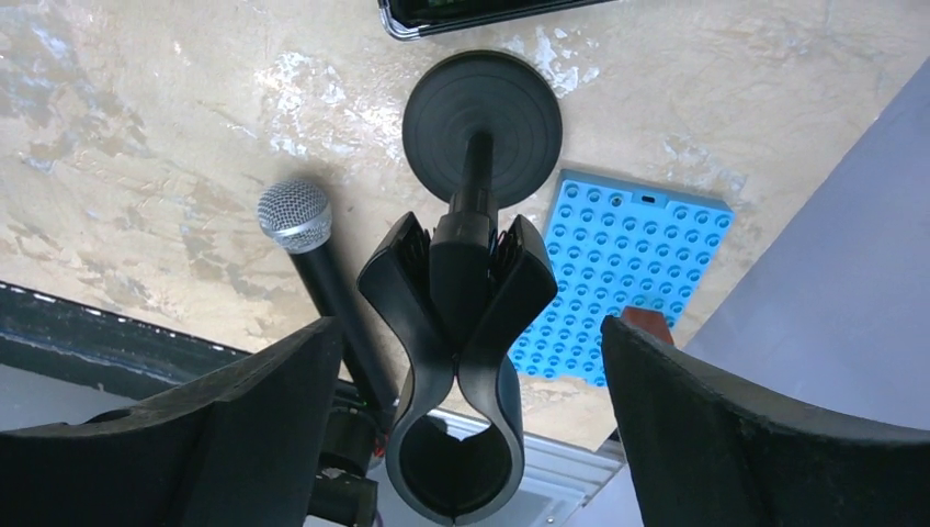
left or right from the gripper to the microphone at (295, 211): Left
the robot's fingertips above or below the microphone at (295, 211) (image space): Below
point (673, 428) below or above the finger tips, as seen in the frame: Below
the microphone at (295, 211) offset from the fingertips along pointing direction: 17.2 centimetres
